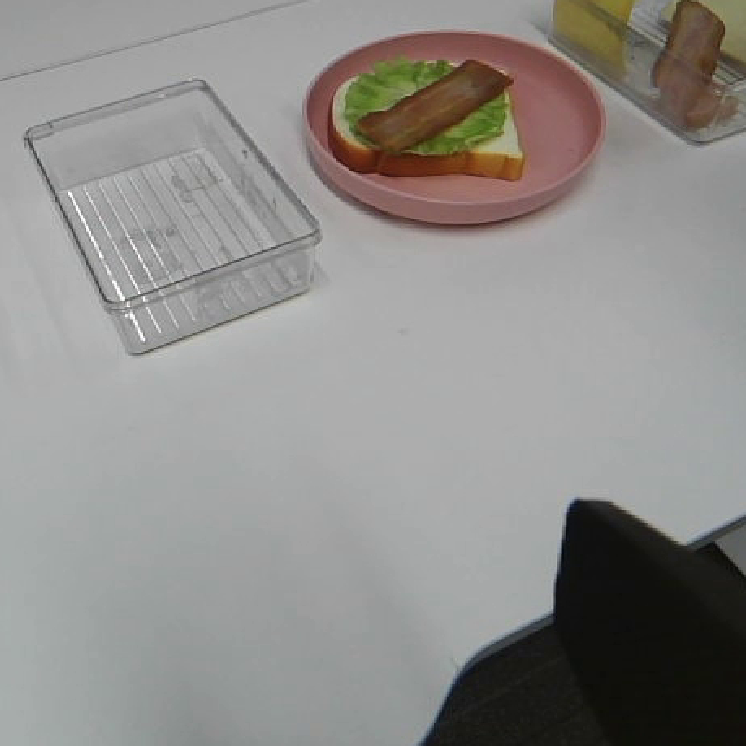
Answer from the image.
In 3D, how far are the fingertips from the box at <194, 238>?
[A] 43.4cm [B] 5.8cm [C] 11.3cm [D] 22.2cm
[A]
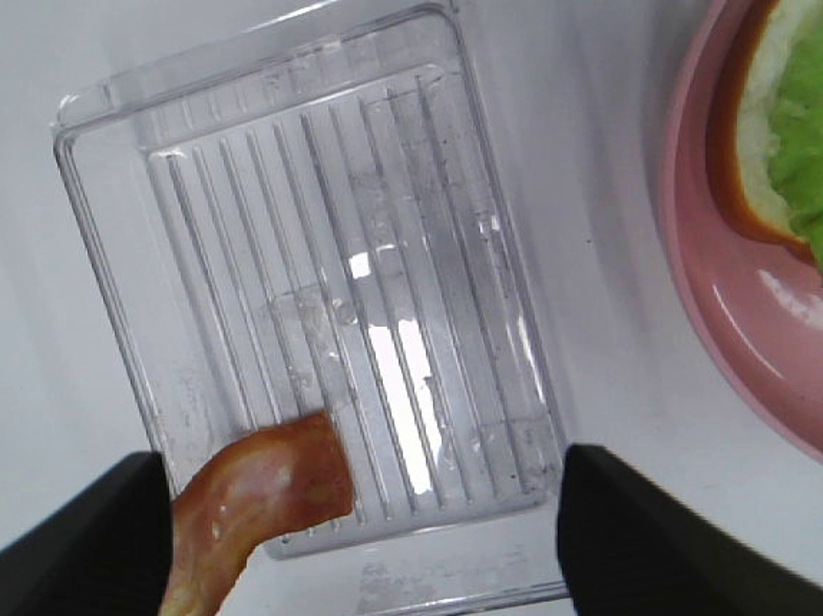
In 3D, how far are the fingertips from the plate at <752, 297>?
[A] 39.6cm [B] 8.9cm [C] 18.8cm
[C]
